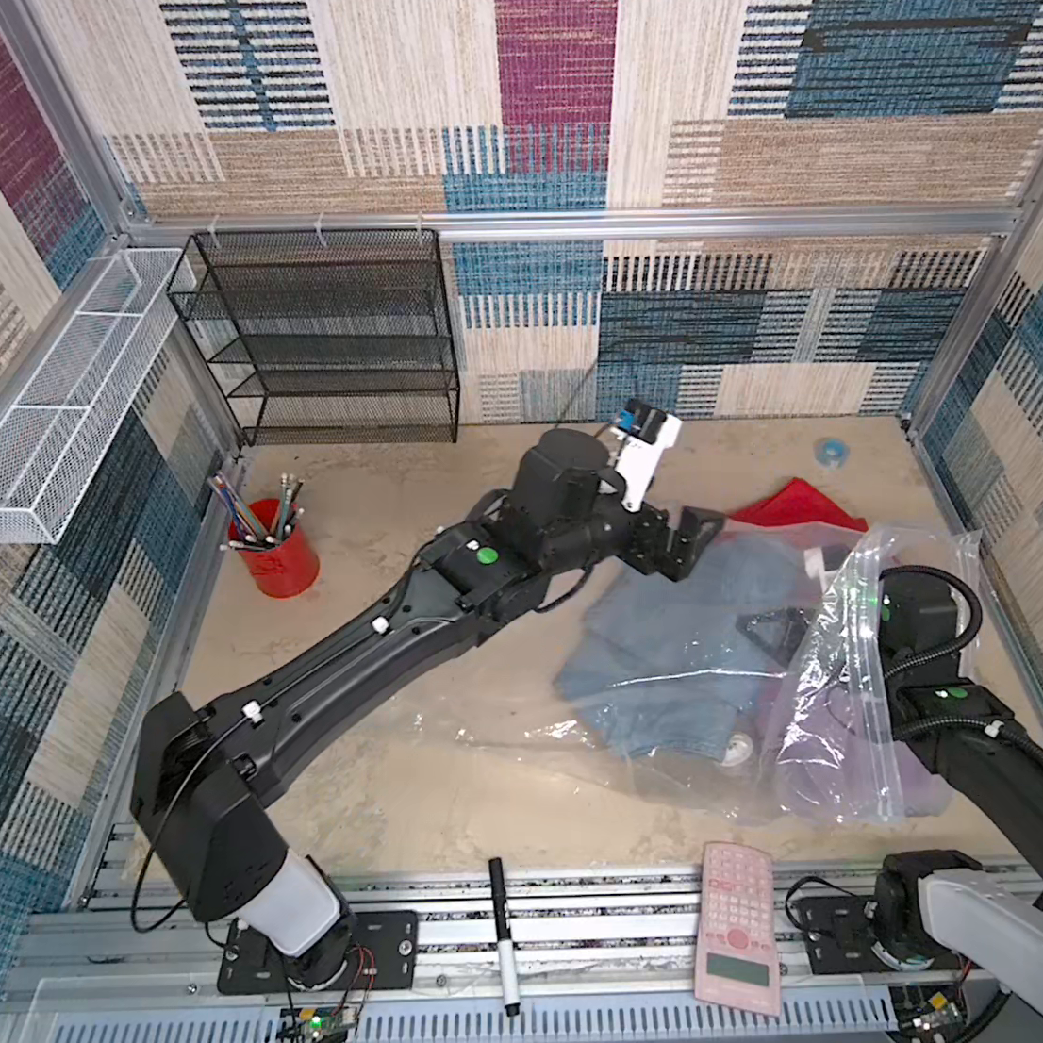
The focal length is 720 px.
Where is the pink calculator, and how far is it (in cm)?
(736, 897), 76.6 cm
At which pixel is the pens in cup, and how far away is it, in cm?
(253, 538), 89.3 cm
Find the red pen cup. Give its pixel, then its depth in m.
(287, 567), 0.983 m
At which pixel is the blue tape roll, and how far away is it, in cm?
(832, 452), 118.8 cm
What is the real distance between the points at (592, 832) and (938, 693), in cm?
41.6
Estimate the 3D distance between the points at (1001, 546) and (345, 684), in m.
1.002
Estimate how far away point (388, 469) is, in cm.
118.1
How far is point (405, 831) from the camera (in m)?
0.831
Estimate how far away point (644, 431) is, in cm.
60.6
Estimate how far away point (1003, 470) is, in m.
1.046
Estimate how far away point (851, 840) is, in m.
0.821
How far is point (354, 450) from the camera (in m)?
1.207
